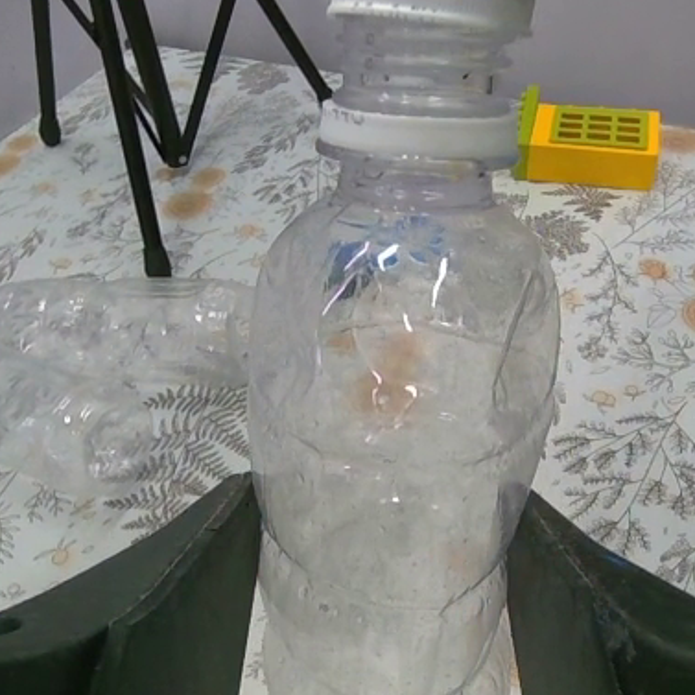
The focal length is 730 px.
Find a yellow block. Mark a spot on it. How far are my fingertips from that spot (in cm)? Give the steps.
Where the fingertips would meet: pixel (382, 498), depth ≈ 14.9 cm
Yellow block: pixel (553, 163), depth ≈ 56.0 cm
Ahead = object depth − fingertip depth = 56.0 − 14.9 = 41.1 cm
Right of the fingertips ≈ 12.9 cm
Down from the fingertips ≈ -21.0 cm
Distance = √(ahead² + right² + down²) = √(41.1² + 12.9² + (-21.0)²) = 47.9 cm
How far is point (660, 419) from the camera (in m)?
0.41
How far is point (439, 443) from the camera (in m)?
0.12
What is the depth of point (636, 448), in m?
0.40
